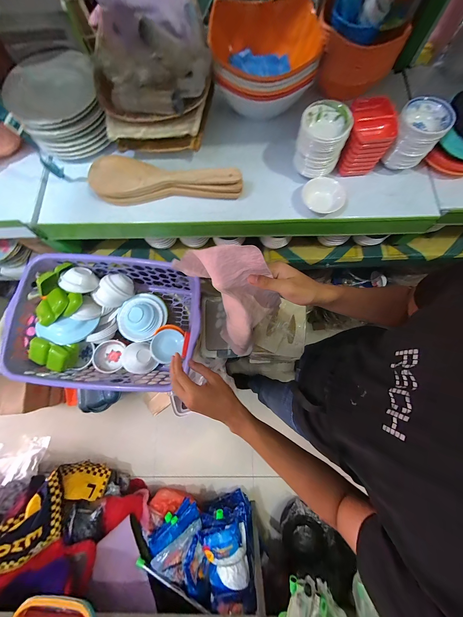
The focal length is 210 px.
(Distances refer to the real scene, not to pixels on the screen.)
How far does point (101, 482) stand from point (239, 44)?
183.6cm

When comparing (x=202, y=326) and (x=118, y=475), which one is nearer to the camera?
(x=202, y=326)

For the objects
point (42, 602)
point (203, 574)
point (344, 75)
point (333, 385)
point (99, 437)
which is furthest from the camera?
point (99, 437)

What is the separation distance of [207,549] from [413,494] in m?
1.12

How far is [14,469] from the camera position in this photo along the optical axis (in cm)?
109.5

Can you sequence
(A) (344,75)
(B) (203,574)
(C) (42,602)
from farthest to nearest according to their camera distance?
(B) (203,574)
(C) (42,602)
(A) (344,75)

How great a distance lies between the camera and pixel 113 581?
0.85m

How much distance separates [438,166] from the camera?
0.43m

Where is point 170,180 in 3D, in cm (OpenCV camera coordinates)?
(-12.5, -26.4, 42.3)

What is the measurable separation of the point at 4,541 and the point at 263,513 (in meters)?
1.17

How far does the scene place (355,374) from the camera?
0.34m

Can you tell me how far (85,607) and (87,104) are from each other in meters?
1.49

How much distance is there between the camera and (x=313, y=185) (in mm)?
435

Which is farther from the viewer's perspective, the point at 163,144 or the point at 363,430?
the point at 163,144

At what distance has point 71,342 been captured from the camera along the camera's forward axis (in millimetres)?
540

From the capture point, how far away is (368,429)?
25.7 centimetres

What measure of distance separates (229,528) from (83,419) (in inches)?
43.34

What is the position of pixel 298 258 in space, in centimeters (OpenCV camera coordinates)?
(18.4, -13.6, 56.1)

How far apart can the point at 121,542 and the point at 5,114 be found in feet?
4.86

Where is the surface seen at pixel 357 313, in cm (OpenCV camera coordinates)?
(22.7, 1.0, 37.0)

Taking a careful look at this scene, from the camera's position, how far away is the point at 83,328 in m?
0.56

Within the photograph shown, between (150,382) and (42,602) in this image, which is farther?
(42,602)

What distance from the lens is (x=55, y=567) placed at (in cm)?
89.3
